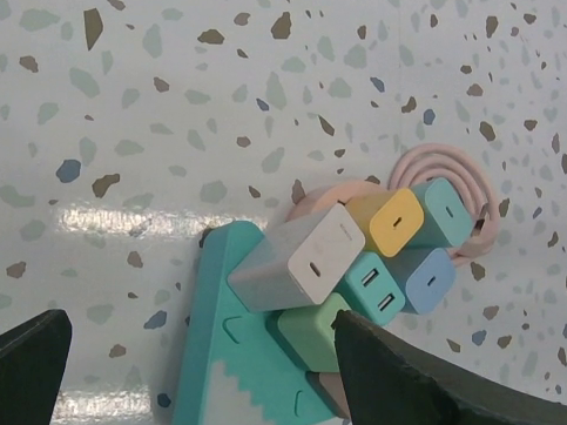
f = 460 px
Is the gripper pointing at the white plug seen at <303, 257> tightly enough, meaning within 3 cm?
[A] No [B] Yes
[A]
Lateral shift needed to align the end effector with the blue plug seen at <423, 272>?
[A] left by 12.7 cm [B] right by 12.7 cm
[B]
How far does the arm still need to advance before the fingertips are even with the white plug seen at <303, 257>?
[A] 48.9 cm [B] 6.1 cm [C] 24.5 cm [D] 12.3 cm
[B]
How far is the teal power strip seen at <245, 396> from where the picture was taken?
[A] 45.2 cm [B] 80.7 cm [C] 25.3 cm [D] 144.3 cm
[C]
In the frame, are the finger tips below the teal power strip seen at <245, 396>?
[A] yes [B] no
[B]
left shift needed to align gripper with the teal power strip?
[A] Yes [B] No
[B]
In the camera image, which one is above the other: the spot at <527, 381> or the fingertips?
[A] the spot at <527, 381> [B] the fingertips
[B]
